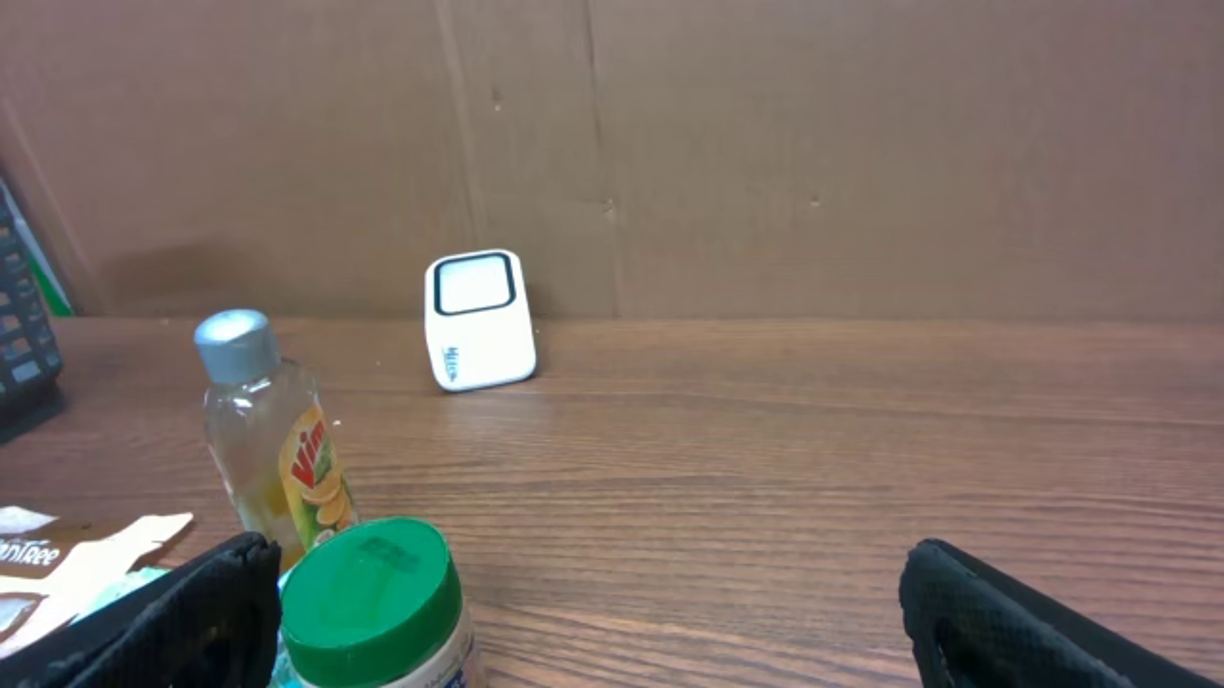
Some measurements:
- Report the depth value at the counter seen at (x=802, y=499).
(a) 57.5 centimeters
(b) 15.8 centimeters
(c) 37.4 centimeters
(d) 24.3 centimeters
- (c) 37.4 centimeters
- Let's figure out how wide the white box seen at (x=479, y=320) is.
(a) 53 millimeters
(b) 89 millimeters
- (b) 89 millimeters
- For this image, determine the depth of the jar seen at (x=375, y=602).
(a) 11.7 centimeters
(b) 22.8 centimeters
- (b) 22.8 centimeters
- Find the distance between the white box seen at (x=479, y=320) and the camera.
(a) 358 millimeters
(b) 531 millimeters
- (b) 531 millimeters
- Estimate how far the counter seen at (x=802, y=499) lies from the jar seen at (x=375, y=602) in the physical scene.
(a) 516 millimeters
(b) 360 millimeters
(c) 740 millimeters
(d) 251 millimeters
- (d) 251 millimeters
